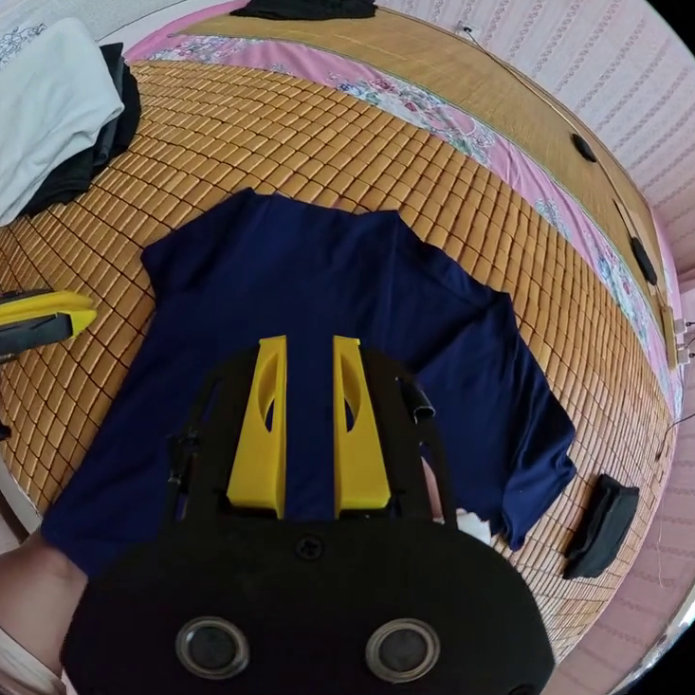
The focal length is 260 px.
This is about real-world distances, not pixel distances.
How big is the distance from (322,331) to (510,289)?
0.258m

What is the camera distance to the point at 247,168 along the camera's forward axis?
0.275 m

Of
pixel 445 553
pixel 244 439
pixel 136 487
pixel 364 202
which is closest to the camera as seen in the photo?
pixel 445 553

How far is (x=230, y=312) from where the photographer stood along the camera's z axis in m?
0.241

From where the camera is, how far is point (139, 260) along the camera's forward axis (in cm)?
23.1

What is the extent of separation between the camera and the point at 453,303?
0.951ft

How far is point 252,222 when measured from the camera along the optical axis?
247mm

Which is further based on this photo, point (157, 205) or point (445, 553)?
point (157, 205)

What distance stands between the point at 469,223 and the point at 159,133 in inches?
19.21

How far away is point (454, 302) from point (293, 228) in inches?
7.77

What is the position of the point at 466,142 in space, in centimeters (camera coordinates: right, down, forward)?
(22.9, -36.1, 37.1)

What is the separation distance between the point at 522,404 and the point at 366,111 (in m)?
0.493

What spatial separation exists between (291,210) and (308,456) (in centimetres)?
25.5

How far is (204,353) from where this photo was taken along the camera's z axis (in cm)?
23.0

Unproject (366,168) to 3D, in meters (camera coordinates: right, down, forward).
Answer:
(0.032, -0.241, 0.313)

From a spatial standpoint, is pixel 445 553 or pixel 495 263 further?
pixel 495 263

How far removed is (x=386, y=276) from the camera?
0.270 metres

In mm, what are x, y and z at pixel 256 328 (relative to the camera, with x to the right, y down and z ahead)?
(-88, -18, 245)

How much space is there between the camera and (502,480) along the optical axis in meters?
0.268

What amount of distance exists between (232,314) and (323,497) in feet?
0.656

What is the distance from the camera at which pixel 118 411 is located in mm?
200

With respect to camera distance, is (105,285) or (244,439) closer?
(244,439)

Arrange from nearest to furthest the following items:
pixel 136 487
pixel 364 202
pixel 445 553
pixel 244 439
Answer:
pixel 445 553, pixel 244 439, pixel 136 487, pixel 364 202
